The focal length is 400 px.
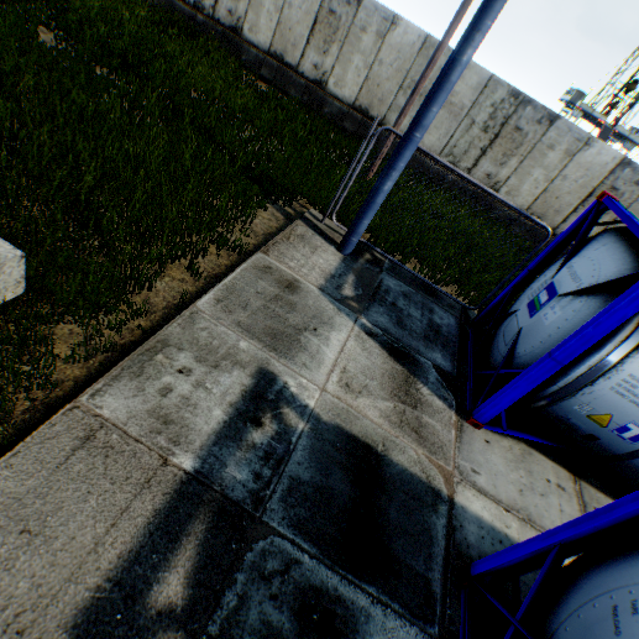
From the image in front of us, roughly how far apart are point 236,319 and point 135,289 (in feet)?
4.24

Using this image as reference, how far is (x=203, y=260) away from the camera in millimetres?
6028

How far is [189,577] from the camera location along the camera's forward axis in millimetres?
2839

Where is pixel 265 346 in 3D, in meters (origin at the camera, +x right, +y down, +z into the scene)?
(-0.72, 0.36, 5.03)

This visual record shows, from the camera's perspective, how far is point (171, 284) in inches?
209

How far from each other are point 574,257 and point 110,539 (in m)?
6.87

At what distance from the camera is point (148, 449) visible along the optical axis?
3388mm

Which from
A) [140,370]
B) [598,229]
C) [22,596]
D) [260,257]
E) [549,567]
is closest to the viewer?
[22,596]

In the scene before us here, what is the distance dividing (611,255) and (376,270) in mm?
3737

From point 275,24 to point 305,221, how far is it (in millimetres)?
10660

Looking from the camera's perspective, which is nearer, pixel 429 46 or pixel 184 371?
pixel 184 371

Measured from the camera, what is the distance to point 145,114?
7.91 metres

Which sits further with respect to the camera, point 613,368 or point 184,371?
point 613,368

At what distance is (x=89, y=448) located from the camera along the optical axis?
3159mm

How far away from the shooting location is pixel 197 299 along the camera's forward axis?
533cm

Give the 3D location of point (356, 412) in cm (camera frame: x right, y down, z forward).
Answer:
(45, 118, 496)

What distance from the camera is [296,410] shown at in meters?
4.51

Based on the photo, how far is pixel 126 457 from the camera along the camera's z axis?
3.24 metres

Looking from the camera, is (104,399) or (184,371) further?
(184,371)

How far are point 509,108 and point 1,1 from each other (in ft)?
47.2

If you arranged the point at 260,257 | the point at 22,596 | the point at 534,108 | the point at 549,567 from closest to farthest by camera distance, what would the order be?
the point at 22,596, the point at 549,567, the point at 260,257, the point at 534,108

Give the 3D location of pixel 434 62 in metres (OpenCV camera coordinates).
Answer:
(2.72, -6.15, 10.14)

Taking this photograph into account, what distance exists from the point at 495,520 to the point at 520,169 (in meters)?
13.2
